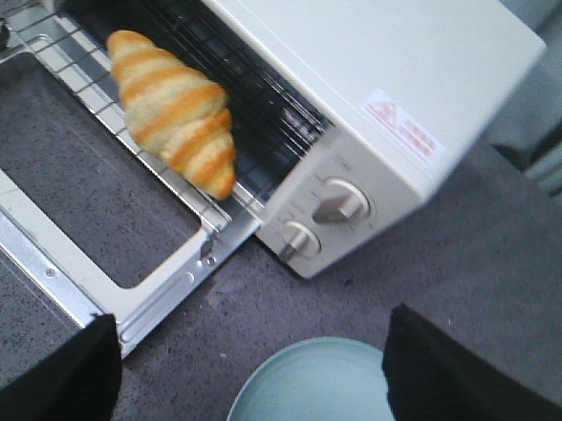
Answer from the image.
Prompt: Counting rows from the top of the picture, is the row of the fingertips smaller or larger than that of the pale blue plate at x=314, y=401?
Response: smaller

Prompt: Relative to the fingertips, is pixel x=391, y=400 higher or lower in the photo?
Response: lower

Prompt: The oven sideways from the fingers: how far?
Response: 0.061 meters to the right

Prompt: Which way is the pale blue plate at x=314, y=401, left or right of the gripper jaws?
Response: right

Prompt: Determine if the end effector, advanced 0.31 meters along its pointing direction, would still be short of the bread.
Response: no

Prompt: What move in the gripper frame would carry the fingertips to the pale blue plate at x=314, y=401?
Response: 0.048 meters to the right; 0.210 meters down; 0.215 meters forward

